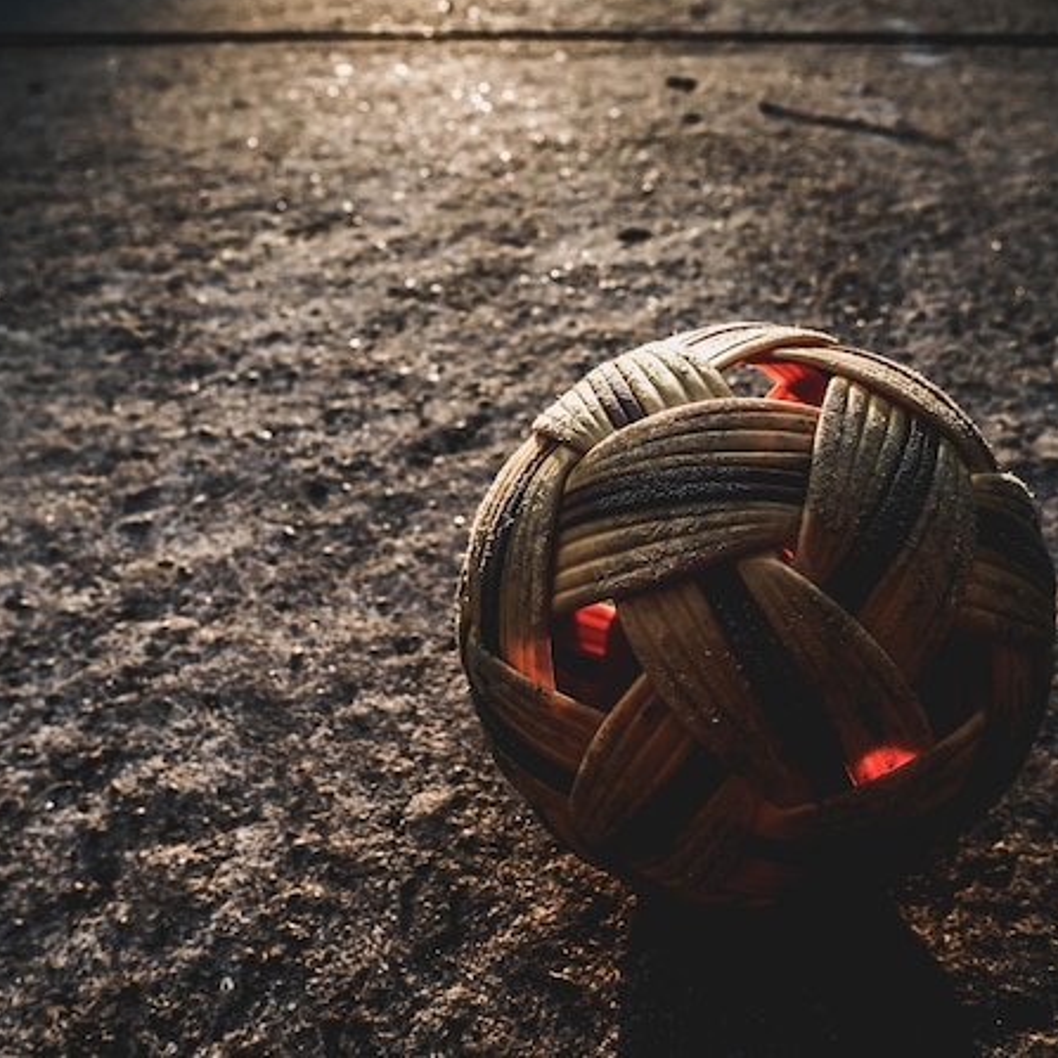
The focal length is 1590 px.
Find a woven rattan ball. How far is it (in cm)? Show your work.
Location: (756, 618)
Edges: (462, 595), (1049, 637)
Size in the image = √((1049 − 462)² + (637 − 595)²) = 589 px
Physical size ≈ 13.4 cm
Depth = focal length × physical size ÷ size in the image = 1590 × 13.4 ÷ 589 = 36.2 cm
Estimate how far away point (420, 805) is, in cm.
46.7
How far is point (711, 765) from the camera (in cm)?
35.6
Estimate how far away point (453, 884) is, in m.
0.445
